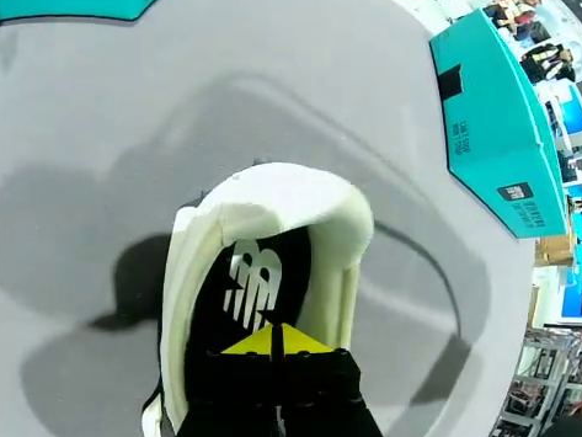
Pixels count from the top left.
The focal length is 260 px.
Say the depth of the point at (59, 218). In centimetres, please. about 12.7cm
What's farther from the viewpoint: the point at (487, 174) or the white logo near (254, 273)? the point at (487, 174)
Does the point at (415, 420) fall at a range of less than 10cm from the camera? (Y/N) N
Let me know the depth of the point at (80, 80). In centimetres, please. about 13.7cm
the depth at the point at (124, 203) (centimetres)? about 14.9cm
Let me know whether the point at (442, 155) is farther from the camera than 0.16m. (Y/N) Y
